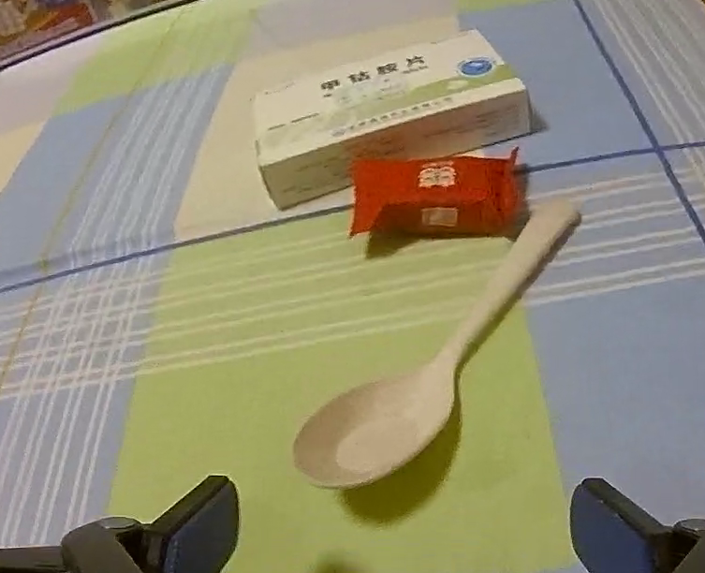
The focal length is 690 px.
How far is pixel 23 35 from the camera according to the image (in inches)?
22.22

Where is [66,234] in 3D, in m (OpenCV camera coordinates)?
(-0.153, -0.029, 0.353)

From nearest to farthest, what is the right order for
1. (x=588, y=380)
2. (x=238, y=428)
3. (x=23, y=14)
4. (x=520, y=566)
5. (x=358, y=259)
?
(x=520, y=566) → (x=588, y=380) → (x=238, y=428) → (x=358, y=259) → (x=23, y=14)

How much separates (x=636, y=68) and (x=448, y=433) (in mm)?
232

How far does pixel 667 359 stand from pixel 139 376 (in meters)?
0.194

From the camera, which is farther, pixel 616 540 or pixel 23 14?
pixel 23 14

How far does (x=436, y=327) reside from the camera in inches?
9.70

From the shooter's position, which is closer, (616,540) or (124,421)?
(616,540)

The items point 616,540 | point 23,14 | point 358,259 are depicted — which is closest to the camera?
point 616,540

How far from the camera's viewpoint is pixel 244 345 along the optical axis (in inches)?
10.38

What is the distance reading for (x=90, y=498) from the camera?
22.8 centimetres

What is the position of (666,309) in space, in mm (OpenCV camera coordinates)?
(108, 7, 225)

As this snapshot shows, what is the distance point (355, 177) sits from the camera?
11.44 inches

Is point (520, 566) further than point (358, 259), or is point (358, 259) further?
point (358, 259)

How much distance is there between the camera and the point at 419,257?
0.897ft

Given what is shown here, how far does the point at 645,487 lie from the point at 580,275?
88 mm

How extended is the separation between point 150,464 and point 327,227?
0.126 meters

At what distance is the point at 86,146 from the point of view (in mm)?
415

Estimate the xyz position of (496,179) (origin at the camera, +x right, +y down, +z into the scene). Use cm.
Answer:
(5.7, -4.3, 27.2)

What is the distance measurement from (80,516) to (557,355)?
6.84 inches

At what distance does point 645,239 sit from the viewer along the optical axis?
0.823ft

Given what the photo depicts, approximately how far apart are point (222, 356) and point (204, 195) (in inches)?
4.34

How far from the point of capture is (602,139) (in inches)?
11.74
